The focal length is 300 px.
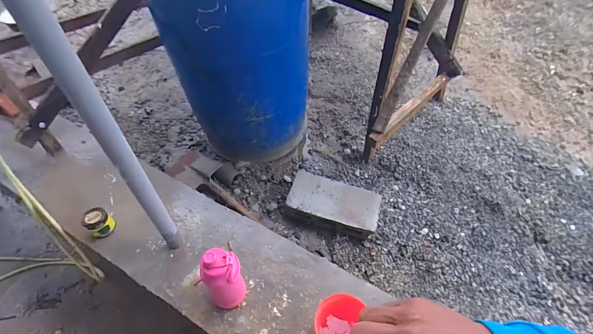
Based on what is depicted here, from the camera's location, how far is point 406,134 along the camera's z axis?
158.8 centimetres

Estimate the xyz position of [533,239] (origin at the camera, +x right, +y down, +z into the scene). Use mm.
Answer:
(1091, 333, 1362)

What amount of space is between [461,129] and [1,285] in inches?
94.20

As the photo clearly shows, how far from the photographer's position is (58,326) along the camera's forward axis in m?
1.264

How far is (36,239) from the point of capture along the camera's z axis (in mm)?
1462

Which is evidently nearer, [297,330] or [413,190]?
[297,330]

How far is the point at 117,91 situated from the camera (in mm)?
2008

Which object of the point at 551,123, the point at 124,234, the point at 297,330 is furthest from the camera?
the point at 551,123

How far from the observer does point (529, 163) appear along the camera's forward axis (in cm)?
154.8

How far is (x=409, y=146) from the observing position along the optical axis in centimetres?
153.8

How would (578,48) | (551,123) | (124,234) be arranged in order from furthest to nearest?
(578,48)
(551,123)
(124,234)

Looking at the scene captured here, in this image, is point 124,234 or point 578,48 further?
point 578,48

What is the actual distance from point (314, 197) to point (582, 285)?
3.892 feet

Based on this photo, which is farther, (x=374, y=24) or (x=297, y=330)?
(x=374, y=24)

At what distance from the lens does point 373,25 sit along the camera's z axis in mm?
2160

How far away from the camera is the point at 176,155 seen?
1.646 m

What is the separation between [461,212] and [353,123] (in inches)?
27.77

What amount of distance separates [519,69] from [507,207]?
1180 millimetres

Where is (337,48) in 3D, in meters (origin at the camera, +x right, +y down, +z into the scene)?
(0.281, -0.818, 2.036)

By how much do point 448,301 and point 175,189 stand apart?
1.177 meters

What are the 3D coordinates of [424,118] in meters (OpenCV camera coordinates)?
(0.717, -0.273, 1.656)

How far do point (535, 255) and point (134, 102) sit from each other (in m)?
2.331

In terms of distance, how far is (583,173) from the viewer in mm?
1500
